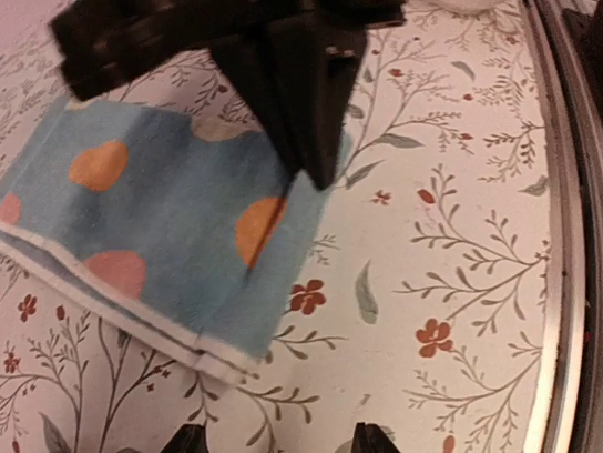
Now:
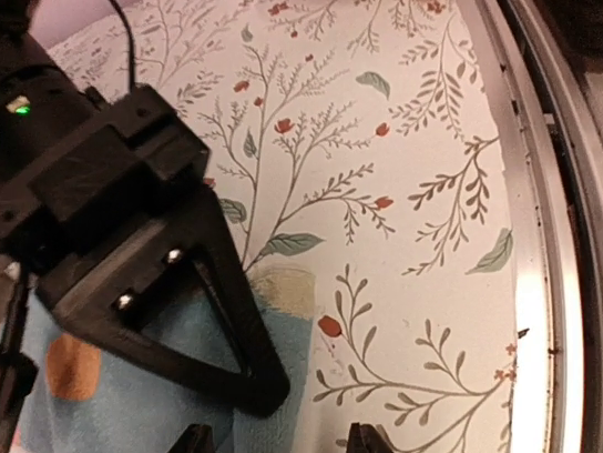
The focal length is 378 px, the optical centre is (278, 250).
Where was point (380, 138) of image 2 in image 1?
[466, 101]
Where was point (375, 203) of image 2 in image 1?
[461, 135]
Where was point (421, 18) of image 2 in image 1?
[501, 43]
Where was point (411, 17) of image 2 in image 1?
[494, 40]
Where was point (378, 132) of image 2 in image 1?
[465, 97]
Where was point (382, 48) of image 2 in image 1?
[471, 51]
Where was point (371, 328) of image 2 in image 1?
[456, 204]
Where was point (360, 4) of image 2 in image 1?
[456, 19]
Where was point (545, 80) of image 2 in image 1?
[578, 109]
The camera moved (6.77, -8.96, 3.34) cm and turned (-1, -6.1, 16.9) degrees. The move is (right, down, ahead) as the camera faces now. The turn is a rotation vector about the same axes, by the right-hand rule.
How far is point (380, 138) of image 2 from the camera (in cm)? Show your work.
In image 1: (466, 101)
Lens distortion: too large to triangulate
Depth by eye ≈ 18.2 cm
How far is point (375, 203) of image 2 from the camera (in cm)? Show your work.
In image 1: (461, 135)
Lens distortion: too large to triangulate
Depth by eye ≈ 16.8 cm
